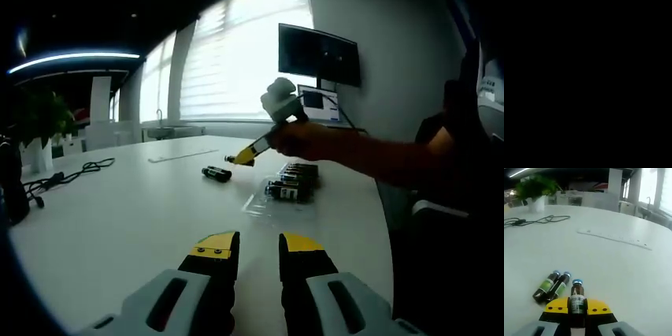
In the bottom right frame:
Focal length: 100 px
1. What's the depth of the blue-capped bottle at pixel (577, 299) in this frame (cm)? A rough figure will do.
Looks like 10 cm.
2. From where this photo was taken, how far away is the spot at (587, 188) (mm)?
Roughly 3960 mm.
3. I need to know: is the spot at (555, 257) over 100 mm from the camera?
Yes
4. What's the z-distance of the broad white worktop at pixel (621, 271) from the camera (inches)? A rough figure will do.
The camera is 8 in from the broad white worktop at pixel (621, 271).
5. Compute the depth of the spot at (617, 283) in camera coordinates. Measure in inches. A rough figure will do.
Estimated at 7 in.
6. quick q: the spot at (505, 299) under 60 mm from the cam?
No
